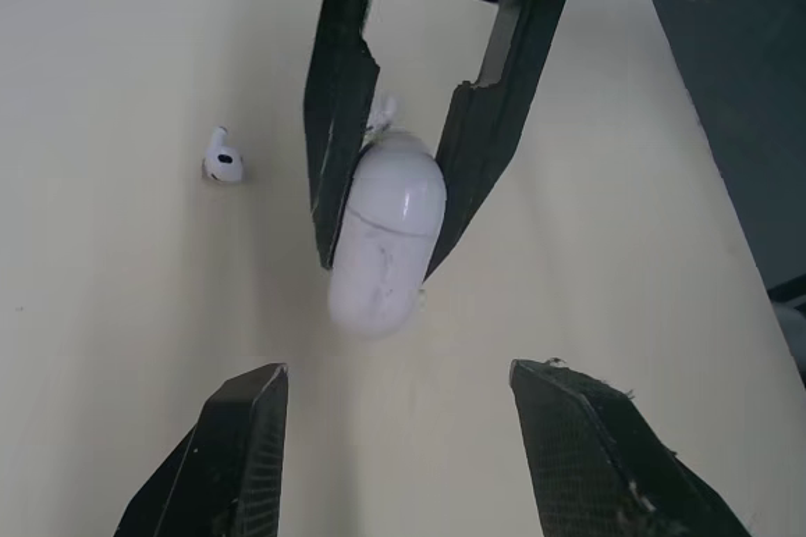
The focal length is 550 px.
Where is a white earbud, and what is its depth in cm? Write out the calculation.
Pixel: (223, 163)
Edges: (205, 155), (240, 155)
Size in pixels = 240 − 205 = 35 px
Actual size ≈ 1.4 cm
Depth = focal length × actual size ÷ size in pixels = 550 × 1.4 ÷ 35 = 22.0 cm
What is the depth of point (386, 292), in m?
0.111
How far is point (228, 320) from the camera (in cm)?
20.9
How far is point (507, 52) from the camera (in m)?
0.112
